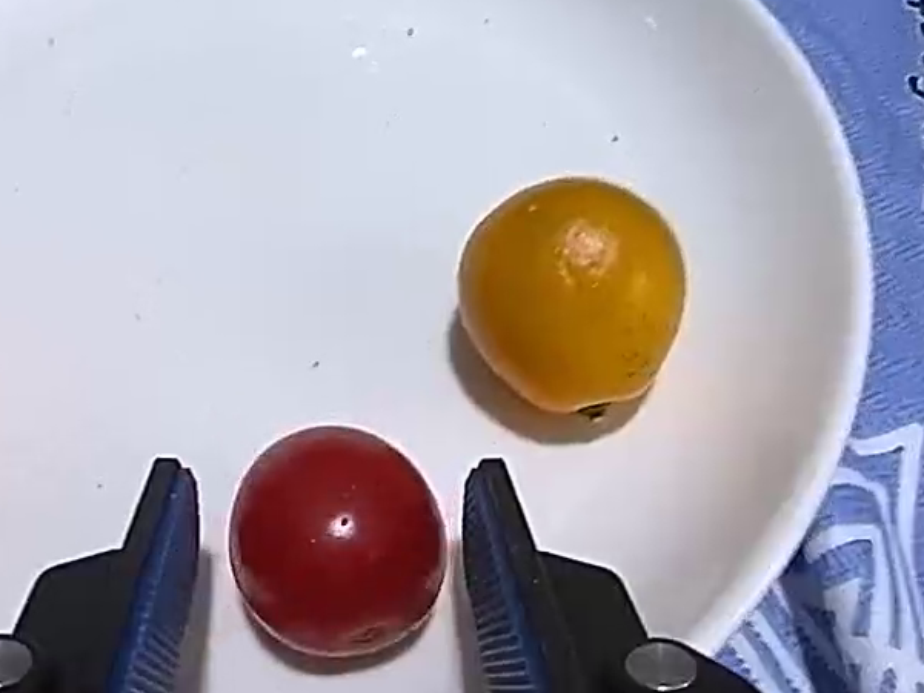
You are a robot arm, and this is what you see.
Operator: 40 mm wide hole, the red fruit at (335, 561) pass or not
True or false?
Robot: true
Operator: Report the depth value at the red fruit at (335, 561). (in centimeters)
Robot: Roughly 11.5 cm.
